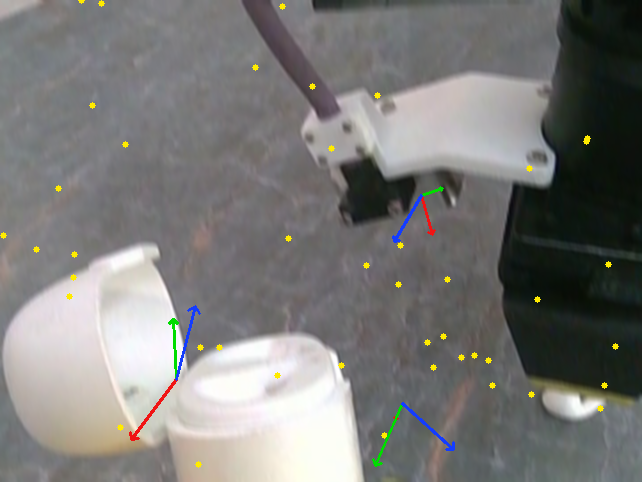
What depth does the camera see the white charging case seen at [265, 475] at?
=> around 6.8 centimetres
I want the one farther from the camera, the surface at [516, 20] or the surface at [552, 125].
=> the surface at [516, 20]
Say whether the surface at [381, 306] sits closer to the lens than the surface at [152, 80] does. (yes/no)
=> yes
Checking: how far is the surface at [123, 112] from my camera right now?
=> around 49.0 centimetres
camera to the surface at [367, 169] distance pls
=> around 22.9 centimetres
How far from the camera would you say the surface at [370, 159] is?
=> around 22.9 centimetres
